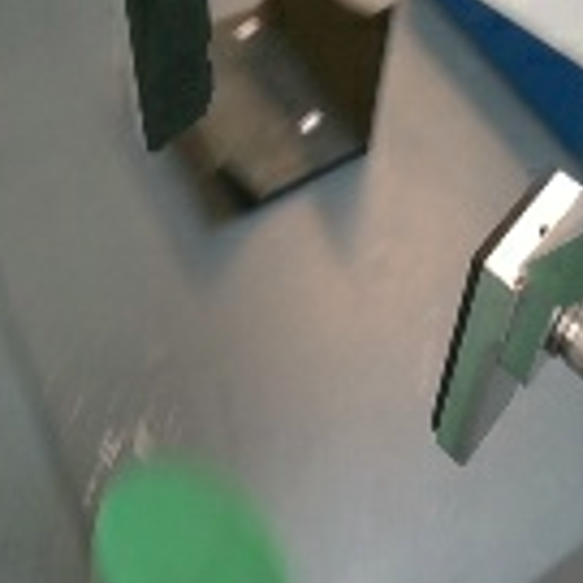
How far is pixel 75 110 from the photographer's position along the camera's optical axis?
41.4 centimetres

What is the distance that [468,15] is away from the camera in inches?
18.81

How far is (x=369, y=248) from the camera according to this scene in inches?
14.93

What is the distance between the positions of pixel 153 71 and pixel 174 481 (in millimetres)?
63

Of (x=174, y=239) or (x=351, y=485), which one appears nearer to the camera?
(x=351, y=485)

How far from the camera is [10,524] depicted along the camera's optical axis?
0.250 m

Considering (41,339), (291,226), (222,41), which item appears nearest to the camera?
(41,339)

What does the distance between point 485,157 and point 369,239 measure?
9.5 centimetres

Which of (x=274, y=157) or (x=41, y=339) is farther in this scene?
(x=274, y=157)

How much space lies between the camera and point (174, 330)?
34.1cm

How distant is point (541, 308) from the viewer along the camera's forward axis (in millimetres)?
107

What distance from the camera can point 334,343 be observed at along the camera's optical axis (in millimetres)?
346

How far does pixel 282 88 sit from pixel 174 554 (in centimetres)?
32.8

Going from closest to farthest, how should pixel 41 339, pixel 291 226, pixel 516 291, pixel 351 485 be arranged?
pixel 516 291 < pixel 351 485 < pixel 41 339 < pixel 291 226

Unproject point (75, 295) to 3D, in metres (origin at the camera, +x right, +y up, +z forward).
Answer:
(-0.111, -0.002, 0.346)

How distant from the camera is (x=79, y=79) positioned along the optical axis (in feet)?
1.402

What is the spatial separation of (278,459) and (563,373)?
154mm

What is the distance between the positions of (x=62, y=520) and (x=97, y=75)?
0.778 feet

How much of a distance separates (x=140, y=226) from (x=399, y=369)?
0.152m

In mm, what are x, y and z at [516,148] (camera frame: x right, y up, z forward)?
(140, 66, 431)

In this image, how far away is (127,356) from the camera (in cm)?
33.1

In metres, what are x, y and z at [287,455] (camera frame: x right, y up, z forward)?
(-0.002, -0.058, 0.312)
